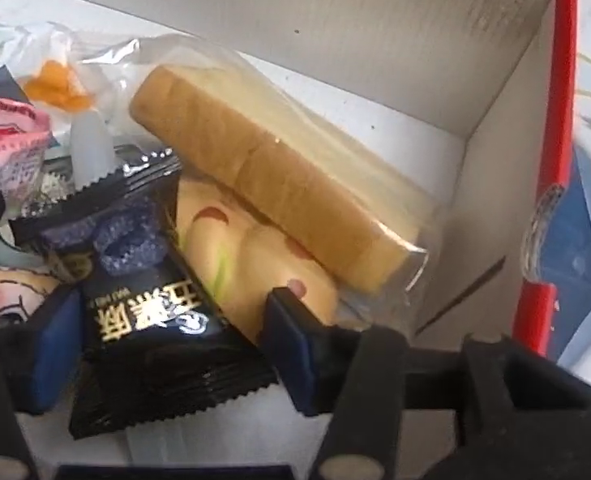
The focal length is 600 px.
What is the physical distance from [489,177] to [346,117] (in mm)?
82

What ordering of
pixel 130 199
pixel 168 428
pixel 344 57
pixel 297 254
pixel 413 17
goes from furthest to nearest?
pixel 344 57
pixel 413 17
pixel 168 428
pixel 297 254
pixel 130 199

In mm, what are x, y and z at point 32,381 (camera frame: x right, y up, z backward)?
(-40, -24, -88)

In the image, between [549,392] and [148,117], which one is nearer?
[549,392]

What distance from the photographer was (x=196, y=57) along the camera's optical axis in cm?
19.3

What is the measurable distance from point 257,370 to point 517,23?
16.1 centimetres

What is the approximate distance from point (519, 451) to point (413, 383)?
31 mm

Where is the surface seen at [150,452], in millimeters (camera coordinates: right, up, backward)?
(-48, -76, -202)

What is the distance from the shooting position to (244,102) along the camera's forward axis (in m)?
0.187

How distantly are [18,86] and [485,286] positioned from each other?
7.06 inches

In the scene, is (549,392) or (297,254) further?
(297,254)

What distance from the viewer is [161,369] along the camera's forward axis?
0.139 metres

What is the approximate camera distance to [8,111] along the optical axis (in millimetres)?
190

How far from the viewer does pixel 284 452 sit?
0.696 ft

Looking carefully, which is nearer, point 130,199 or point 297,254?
point 130,199

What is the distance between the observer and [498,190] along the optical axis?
0.659 feet

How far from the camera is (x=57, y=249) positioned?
139 mm

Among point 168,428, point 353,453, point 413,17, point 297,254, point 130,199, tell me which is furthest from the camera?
point 413,17

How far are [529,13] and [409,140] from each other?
0.088m

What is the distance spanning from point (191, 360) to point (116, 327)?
0.77 inches

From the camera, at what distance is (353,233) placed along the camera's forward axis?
17.5 cm

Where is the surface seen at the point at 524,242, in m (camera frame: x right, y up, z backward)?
(0.062, -0.002, -0.156)

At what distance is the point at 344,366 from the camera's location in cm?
10.2
